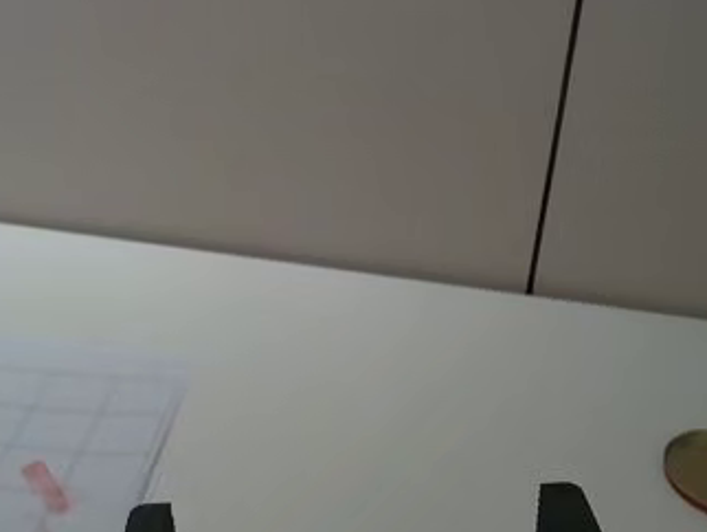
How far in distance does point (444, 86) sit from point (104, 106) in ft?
0.763

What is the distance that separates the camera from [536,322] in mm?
572

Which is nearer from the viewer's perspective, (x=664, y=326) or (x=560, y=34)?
(x=560, y=34)

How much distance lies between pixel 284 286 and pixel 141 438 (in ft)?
0.548

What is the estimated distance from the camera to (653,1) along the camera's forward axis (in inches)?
19.46

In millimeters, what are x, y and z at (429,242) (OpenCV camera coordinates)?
(52, -16, 602)

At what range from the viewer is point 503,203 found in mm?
575

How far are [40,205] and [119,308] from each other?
0.136 m

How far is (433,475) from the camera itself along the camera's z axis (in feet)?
1.494

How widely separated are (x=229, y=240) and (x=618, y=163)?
0.895ft

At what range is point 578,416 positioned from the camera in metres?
0.497

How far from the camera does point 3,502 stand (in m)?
0.425

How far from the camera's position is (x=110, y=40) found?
0.566 metres

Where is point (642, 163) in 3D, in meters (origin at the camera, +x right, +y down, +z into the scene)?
(0.180, -0.063, 0.545)

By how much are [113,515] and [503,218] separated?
313mm

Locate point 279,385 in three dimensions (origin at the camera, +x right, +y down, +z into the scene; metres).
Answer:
(-0.044, 0.071, 0.508)

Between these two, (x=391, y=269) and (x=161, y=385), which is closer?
(x=161, y=385)

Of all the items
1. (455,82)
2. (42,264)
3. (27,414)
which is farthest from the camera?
(42,264)

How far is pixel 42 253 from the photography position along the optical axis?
0.618 m

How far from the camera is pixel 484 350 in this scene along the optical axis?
544 mm

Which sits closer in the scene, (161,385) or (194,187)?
(161,385)

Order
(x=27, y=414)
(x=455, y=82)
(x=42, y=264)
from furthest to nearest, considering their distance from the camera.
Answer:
(x=42, y=264) > (x=455, y=82) > (x=27, y=414)

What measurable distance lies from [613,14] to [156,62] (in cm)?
28.6
